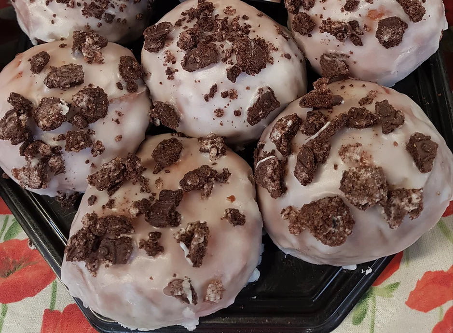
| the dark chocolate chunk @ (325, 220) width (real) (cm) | 2.7 |
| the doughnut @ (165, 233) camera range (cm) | 25.4 |
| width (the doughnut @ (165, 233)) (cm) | 9.4 |
